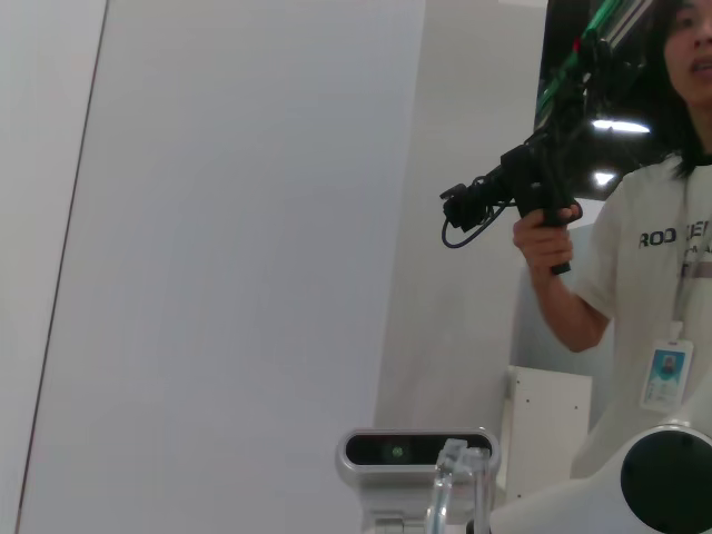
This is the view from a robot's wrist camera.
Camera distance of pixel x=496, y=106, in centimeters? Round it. 204 cm from the camera.
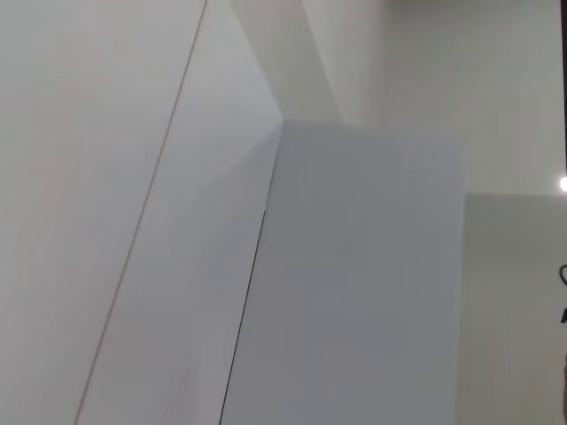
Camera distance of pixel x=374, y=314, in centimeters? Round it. 97 cm from the camera.
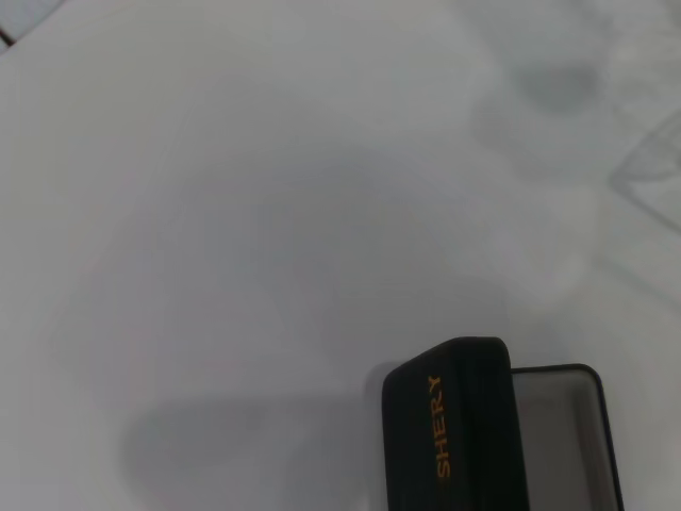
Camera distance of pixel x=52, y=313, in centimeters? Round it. 46 cm from the camera.
